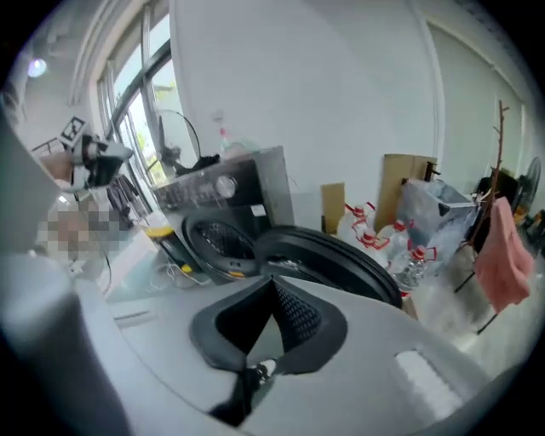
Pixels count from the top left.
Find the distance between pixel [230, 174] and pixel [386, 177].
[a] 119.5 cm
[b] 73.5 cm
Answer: a
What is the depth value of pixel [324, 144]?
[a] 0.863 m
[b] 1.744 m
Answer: a
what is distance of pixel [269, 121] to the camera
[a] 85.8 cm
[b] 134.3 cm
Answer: a
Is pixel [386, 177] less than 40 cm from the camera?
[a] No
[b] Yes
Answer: a
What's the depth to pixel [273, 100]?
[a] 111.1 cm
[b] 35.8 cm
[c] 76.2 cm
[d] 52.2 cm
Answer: c
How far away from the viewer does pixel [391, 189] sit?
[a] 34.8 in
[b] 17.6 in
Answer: a
